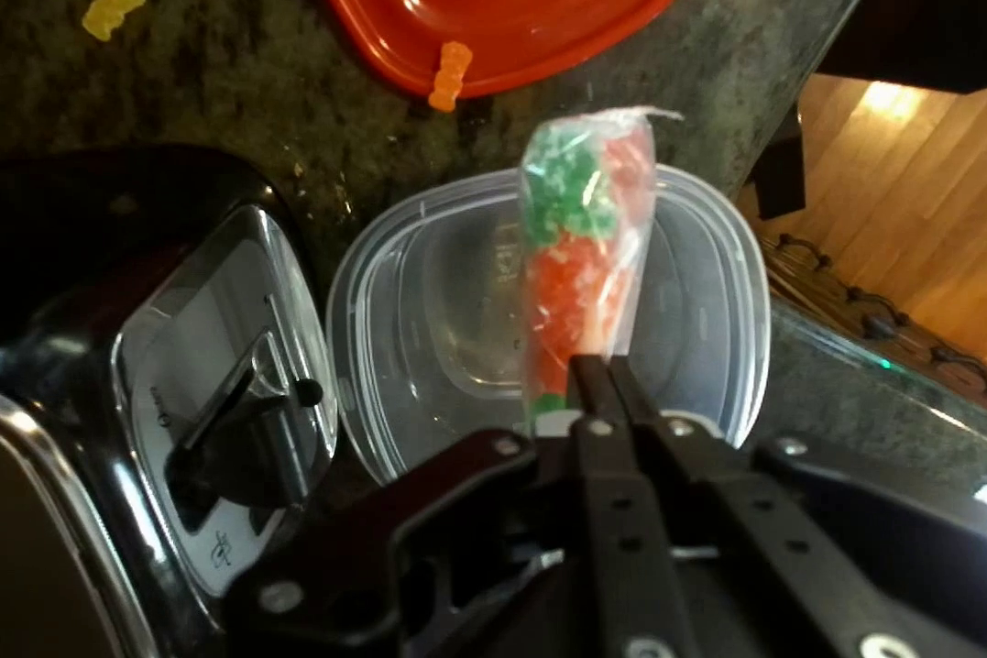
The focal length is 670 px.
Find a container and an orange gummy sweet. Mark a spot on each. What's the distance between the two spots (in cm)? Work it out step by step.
Container: at (702, 301), depth ~ 27.3 cm
Orange gummy sweet: at (449, 76), depth ~ 28.3 cm
Gap in the image plane ~ 14.0 cm
Depth gap = 28.3 - 27.3 = 1.0 cm
Total distance = sqrt(gap in the image plane**2 + depth gap**2) = sqrt(14.0**2 + 1.0**2) = 14.0 cm
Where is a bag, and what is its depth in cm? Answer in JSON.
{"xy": [579, 246], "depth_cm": 16.7}
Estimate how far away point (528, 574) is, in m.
0.125
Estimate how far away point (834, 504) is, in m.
0.109
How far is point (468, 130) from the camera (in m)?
0.309
